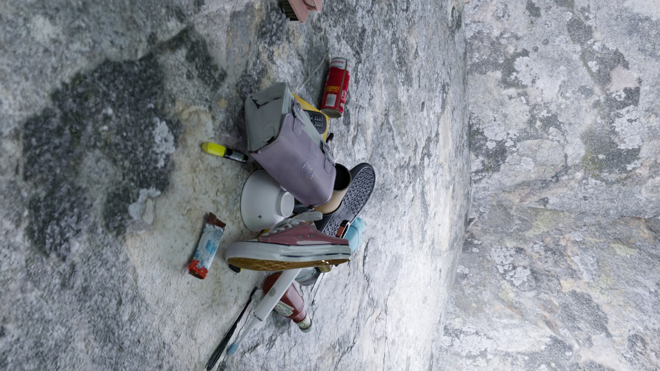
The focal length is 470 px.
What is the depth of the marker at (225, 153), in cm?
78.4
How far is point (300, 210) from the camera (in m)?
0.950
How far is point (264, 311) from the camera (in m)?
0.868
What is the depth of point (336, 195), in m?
0.947
